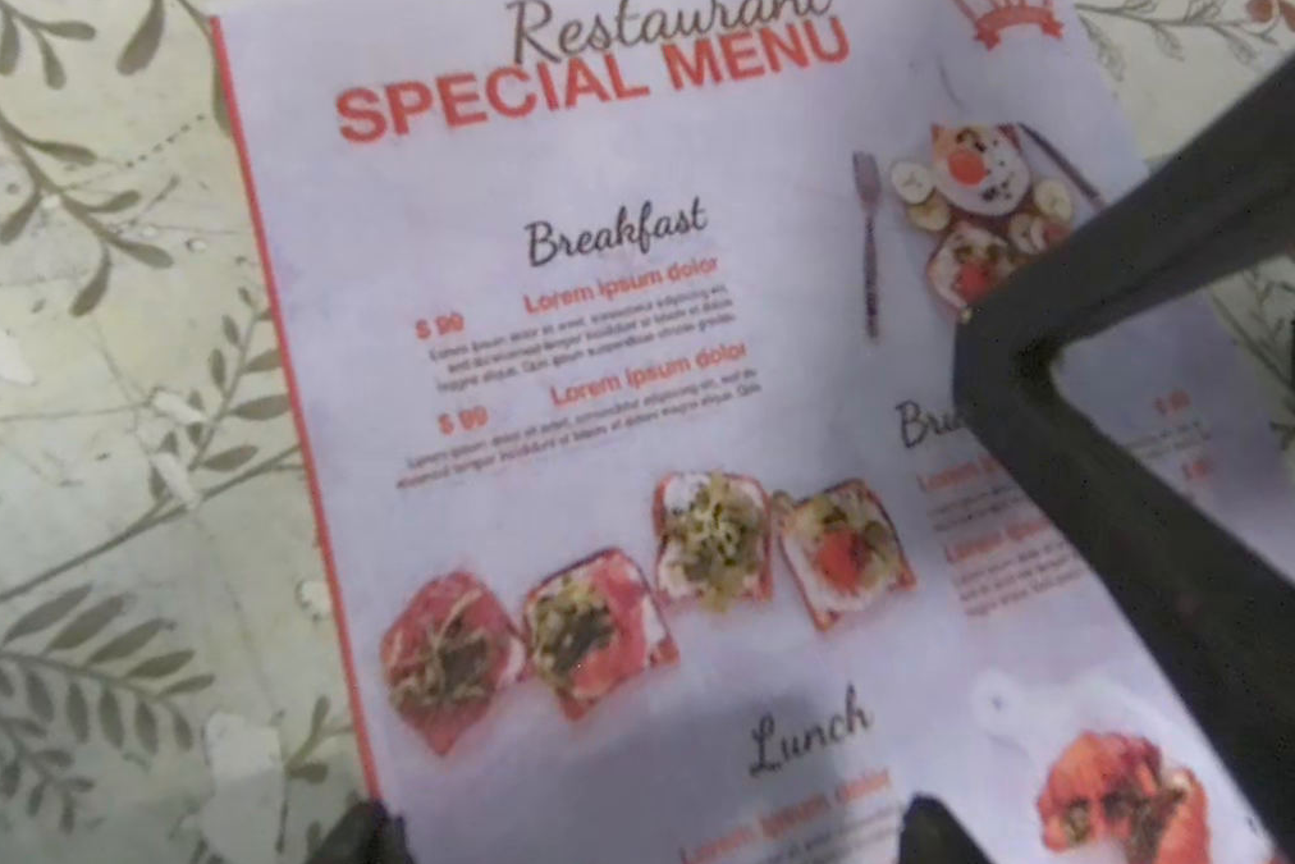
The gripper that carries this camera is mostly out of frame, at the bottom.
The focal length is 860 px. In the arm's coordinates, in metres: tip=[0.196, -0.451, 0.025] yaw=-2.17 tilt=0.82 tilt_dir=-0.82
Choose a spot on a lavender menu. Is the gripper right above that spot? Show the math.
Lavender menu: pixel (608, 411)
Going straight down, the gripper lands at: (621, 825)
Error right in the picture ≈ -0.002 m
Error up in the picture ≈ 0.049 m
Picture right, in the arm's axes = (cos(yaw), sin(yaw)) = (cos(-2.17), sin(-2.17)) = (-0.564, -0.826)
Picture up, in the arm's axes = (-sin(yaw), cos(yaw)) = (0.826, -0.564)
Move = error right * picture right + error up * picture up = -0.002 * (-0.564, -0.826) + 0.049 * (0.826, -0.564) = (0.042, -0.026) m
Target = tip + move = (0.196, -0.451) + (0.042, -0.026) = (0.238, -0.477) m
Length of the move = sqrt(0.042^2 + (-0.026)^2) = 0.049 m
Lined up (within 0.02 m)? 0.049 >= 0.02, so no
